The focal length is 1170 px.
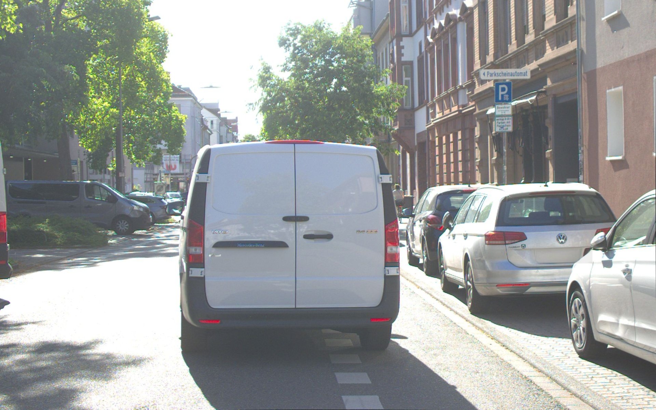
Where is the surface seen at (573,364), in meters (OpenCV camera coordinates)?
(2.11, 1.38, 9.96)

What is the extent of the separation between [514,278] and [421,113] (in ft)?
145

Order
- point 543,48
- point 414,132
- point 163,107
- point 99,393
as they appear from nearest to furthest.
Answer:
point 99,393 → point 543,48 → point 414,132 → point 163,107

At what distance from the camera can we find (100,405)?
8.01m

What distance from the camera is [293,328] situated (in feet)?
30.8

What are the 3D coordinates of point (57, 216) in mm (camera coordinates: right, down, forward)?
(-7955, 461, 34779)

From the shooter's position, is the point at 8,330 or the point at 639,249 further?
the point at 8,330

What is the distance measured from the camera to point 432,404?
8479 millimetres

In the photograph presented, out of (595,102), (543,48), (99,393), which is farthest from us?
(543,48)

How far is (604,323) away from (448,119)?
37.5m

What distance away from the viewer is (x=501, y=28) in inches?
1416

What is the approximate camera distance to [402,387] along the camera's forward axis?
9022 millimetres

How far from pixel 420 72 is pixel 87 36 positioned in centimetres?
1836

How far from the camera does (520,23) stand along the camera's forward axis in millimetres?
33568

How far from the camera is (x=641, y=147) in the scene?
22.1 meters

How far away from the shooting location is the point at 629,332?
8.86m

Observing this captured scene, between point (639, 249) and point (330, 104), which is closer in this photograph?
point (639, 249)

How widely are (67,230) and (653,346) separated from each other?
26.1 metres

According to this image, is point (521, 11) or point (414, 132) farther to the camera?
point (414, 132)

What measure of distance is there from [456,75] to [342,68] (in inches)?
179

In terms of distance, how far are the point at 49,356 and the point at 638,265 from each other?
5165 mm

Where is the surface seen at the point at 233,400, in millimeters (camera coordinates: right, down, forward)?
(-649, 1400, 8243)

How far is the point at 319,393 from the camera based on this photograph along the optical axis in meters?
8.68
